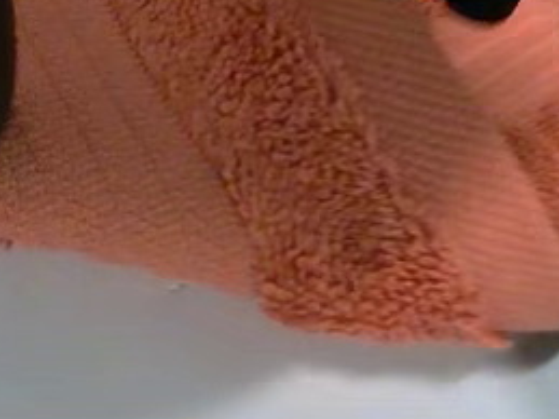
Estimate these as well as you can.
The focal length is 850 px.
What distance separates point <216, 361> from point <411, 301>? Give it in mm.
30 millimeters
Could you work out the distance between point <342, 260> and point <16, 363>? Give it in mm.
47 millimeters
Estimate the distance between the camera and point <342, 260>. Give it in mm.
127 millimeters
Straight-line distance, point <367, 409> to point <72, 275>? Give it in mm.
52 millimeters
Estimate depth: point <216, 361>. Give it in mm.
127 millimeters
Which is closer: point <367, 409>, point <16, 363>?
Point <16, 363>
